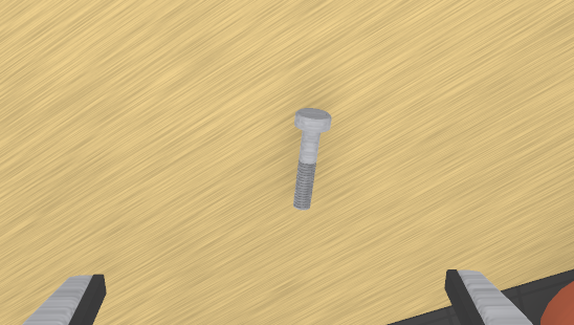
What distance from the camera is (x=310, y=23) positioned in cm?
17.9

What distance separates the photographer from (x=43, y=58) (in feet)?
0.594

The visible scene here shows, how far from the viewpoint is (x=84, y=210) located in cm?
20.3

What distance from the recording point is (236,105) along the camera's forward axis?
189 millimetres

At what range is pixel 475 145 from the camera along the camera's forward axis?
0.648ft

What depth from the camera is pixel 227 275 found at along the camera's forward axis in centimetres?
21.5

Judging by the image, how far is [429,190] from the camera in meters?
0.204

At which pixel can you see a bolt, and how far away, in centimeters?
(308,152), 18.7 centimeters

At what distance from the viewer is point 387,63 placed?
0.185m
